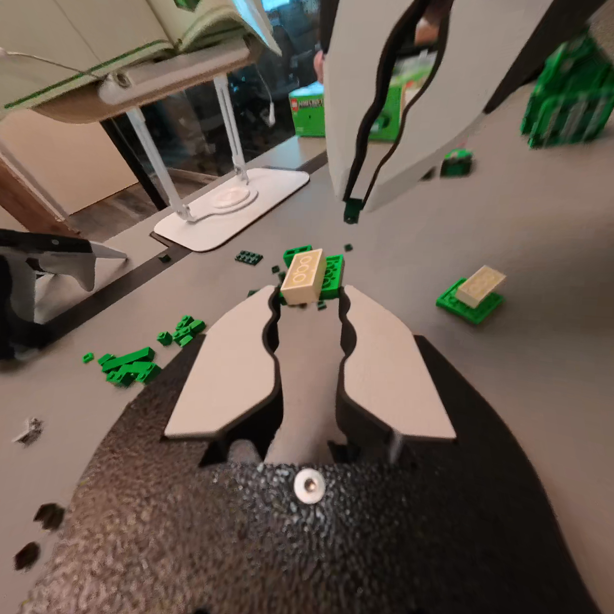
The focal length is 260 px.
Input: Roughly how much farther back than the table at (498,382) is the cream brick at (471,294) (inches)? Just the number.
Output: 1.1
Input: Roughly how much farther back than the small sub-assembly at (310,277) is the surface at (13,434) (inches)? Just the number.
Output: 3.1
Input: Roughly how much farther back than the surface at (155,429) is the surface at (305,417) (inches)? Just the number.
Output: 4.0
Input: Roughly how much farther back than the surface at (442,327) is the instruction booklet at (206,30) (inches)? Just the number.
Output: 3.4
